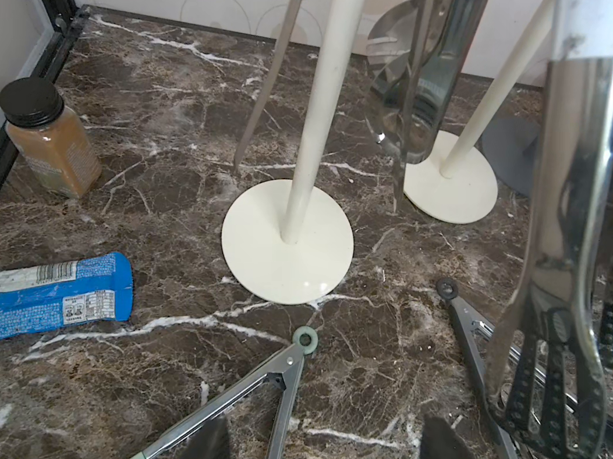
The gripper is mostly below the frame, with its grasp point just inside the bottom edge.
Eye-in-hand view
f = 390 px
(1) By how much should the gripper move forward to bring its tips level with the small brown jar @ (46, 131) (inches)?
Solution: About 10.2 in.
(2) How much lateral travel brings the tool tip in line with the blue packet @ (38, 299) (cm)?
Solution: It comes to 23.9 cm left.
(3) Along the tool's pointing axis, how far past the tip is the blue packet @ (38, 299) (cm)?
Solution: About 20.3 cm, forward only.
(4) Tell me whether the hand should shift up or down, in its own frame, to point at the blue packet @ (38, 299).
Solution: Go down.
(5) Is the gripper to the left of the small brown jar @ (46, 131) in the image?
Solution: nope
